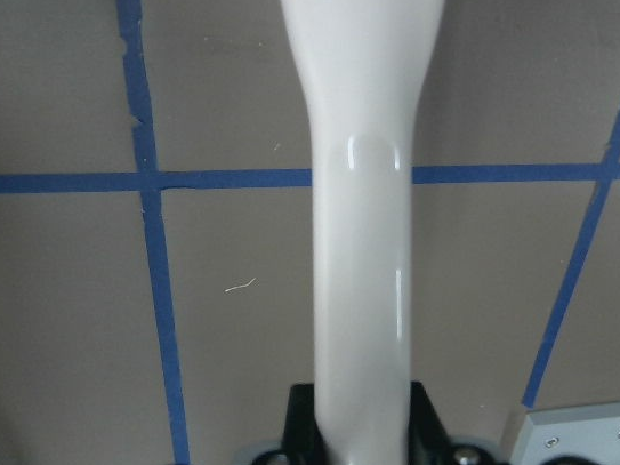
How long would a straight line from point (40, 403) to point (201, 437) be in meters? Round it. Leave out the unit. 0.10
How long would a straight line from point (452, 446) to point (151, 31) be in meters? Round it. Leave out the unit. 0.20
How long would a straight line from point (380, 19) to point (539, 378) be in meters? Round it. Leave out the unit. 0.33
